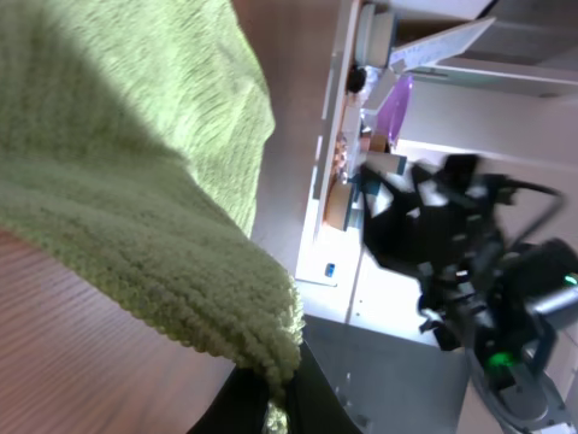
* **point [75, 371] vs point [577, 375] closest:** point [75, 371]
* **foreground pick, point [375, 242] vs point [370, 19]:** point [375, 242]
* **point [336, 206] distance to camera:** 129.7 cm
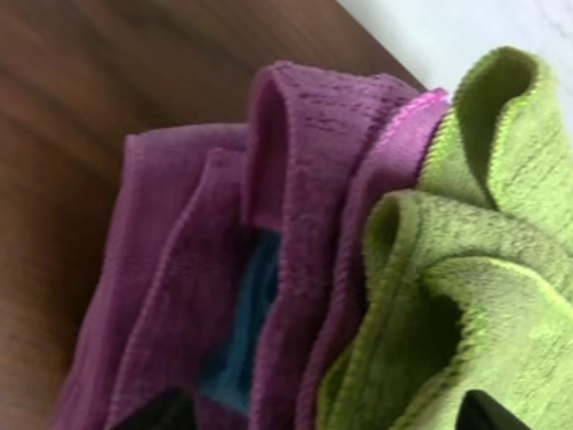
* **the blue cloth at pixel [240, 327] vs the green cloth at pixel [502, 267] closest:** the green cloth
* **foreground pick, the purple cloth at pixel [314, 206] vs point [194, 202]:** the purple cloth at pixel [314, 206]
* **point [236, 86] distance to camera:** 23.9 cm
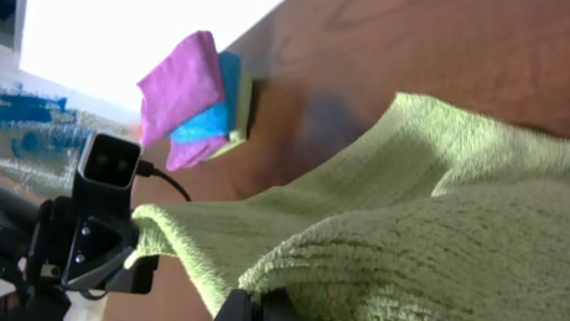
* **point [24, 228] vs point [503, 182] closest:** point [503, 182]
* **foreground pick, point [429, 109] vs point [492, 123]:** point [492, 123]
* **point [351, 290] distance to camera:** 9.4 cm
